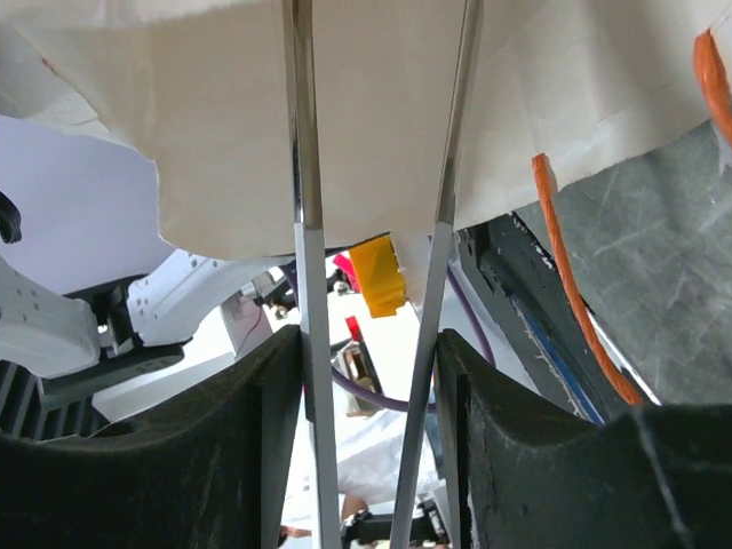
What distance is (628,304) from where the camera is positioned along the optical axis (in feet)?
0.618

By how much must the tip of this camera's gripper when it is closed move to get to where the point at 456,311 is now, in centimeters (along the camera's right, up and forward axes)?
(8.5, -1.7, 31.8)

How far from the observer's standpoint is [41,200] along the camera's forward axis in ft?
1.985

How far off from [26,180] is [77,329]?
24.1 centimetres

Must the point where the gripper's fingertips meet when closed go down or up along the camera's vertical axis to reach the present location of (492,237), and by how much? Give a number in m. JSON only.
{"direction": "up", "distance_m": 0.042}

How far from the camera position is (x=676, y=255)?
0.149 m

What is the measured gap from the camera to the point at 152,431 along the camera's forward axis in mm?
70

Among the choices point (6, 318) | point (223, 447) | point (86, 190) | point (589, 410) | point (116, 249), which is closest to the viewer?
point (223, 447)

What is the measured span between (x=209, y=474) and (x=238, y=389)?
0.079 ft

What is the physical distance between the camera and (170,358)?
0.520 metres

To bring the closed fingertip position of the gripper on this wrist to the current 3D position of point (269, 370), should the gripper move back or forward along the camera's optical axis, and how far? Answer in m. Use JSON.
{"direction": "back", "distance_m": 0.043}

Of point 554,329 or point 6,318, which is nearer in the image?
point 554,329

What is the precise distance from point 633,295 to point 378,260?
744 millimetres

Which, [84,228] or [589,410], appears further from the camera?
[84,228]

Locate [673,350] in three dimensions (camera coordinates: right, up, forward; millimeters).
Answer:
(109, -27, 169)

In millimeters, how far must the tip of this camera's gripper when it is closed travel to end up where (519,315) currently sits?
181

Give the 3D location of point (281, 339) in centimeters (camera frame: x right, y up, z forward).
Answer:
(-2.1, -1.7, 12.9)

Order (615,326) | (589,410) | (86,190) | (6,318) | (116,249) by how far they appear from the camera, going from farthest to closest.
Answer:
(116,249) > (86,190) > (6,318) > (589,410) > (615,326)

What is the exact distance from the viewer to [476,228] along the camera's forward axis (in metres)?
0.323

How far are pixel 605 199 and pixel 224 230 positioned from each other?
0.477 feet

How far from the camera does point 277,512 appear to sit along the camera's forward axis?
11.0 centimetres

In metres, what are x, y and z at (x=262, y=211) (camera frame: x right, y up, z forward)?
(-0.040, 0.025, 0.196)

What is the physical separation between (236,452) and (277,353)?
3.5cm

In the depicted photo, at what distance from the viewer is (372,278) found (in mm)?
910

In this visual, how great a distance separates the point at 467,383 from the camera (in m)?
0.093

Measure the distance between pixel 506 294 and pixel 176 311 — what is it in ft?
1.018

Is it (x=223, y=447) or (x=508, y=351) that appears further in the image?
(x=508, y=351)
